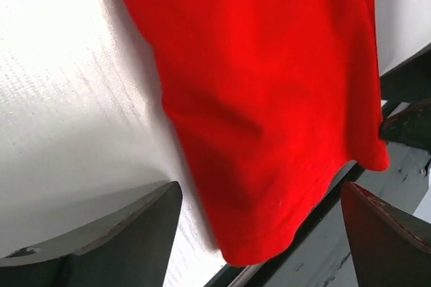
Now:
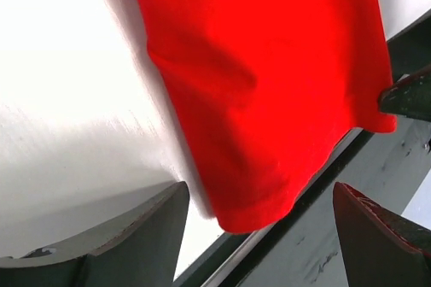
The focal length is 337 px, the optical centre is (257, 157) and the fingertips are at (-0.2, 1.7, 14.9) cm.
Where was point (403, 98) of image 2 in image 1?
[402, 128]
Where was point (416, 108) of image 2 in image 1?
[414, 138]
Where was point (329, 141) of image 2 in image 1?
[328, 175]
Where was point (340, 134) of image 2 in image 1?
[337, 168]
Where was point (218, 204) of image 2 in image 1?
[223, 237]
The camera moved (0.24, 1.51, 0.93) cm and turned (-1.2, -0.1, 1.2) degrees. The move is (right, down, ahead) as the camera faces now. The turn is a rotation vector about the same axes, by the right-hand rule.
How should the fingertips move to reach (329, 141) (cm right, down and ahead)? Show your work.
Match in image 1: (328, 175)
Lens distortion: small
Without the rotation = (328, 175) rotated by (1.2, 0.1, -1.2) degrees = (329, 166)
Disparity in y = 166 - 141 = 25 px
Pixels from centre = 166 - 157 = 9 px
Depth = (focal length · move down - pixels from centre · move ahead) / disparity = (337 · 1.51 - 9 · 0.93) / 25 = (508.87 - 8.37) / 25 = 500.5 / 25 = 20.0 cm
Right of the camera = (x - centre x) · depth / focal length = (329 - 257) · 20.0 / 337 = 4.3 cm
Down from the camera = (y - centre y) · depth / focal length = (141 - 157) · 20.0 / 337 = -0.9 cm
Offset = (right, down, depth) - fingertips = (4.3, -0.9, 20.0) - (-0.2, 1.7, 14.9) = (4.5, -2.6, 5.1) cm
Between the fingers? no
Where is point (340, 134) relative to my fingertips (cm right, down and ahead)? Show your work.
Match in image 1: (337, 168)
Lens distortion: small
Without the rotation = (337, 168) rotated by (1.2, 0.1, -1.2) degrees = (338, 159)
Disparity in y = 159 - 134 = 25 px
Pixels from centre = 159 - 157 = 2 px
Depth = (focal length · move down - pixels from centre · move ahead) / disparity = (337 · 1.51 - 2 · 0.93) / 25 = (508.87 - 1.86) / 25 = 507.01 / 25 = 20.3 cm
Right of the camera = (x - centre x) · depth / focal length = (340 - 257) · 20.3 / 337 = 5.0 cm
Down from the camera = (y - centre y) · depth / focal length = (134 - 157) · 20.3 / 337 = -1.4 cm
Offset = (right, down, depth) - fingertips = (5.0, -1.4, 20.3) - (-0.2, 1.7, 14.9) = (5.2, -3.1, 5.4) cm
Between the fingers? no
